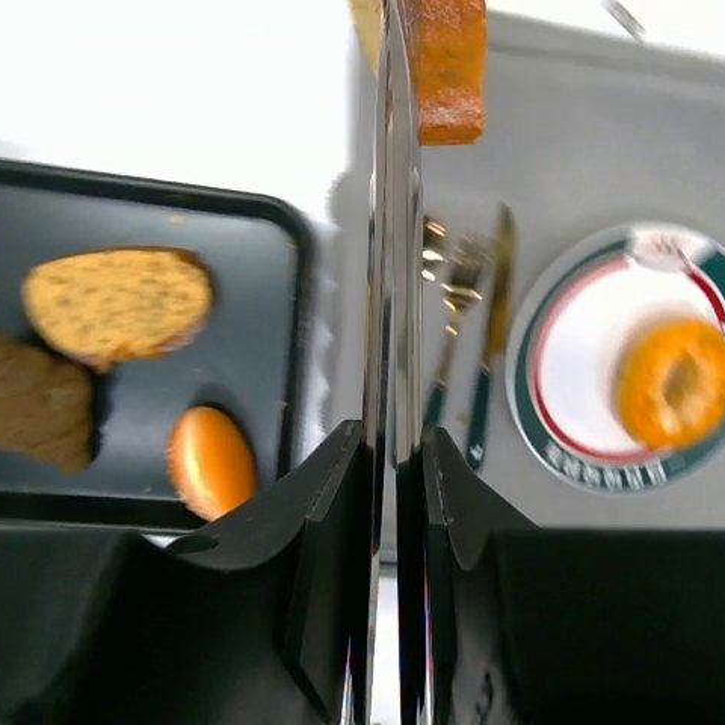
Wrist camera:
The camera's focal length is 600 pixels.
> How wide is the bread slice @ (111, 305), for grasping purposes? [cm]
About 7.0 centimetres across.
> What's the distance from my viewpoint to the bread slice @ (111, 305)? [cm]
The depth is 37.5 centimetres.
> How much distance separates the camera from the plate @ (635, 275)? [cm]
The plate @ (635, 275) sits about 42.9 centimetres away.
> how long is the bread slice @ (111, 305) actually, not in the image
[cm]
It comes to about 11.3 centimetres.
> The bread slice @ (111, 305) from the donut @ (678, 369), distance? [cm]
38.5 centimetres or so.
